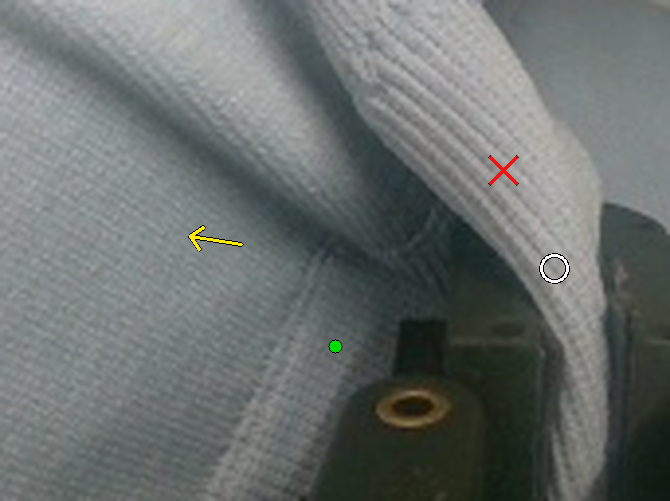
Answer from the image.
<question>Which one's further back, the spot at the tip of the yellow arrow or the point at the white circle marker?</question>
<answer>the spot at the tip of the yellow arrow</answer>
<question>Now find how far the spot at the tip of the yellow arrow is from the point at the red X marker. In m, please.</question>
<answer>0.055 m</answer>
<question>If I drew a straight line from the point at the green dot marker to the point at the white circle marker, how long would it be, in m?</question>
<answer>0.053 m</answer>
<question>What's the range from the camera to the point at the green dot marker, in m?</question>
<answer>0.131 m</answer>
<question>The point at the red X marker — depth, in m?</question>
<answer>0.088 m</answer>
